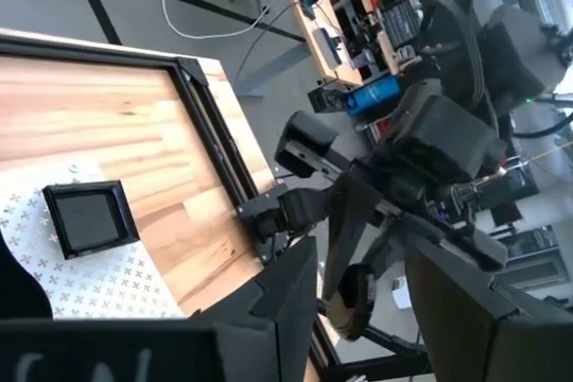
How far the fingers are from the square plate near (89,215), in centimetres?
29.4 centimetres.

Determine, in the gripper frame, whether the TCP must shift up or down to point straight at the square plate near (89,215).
Down.

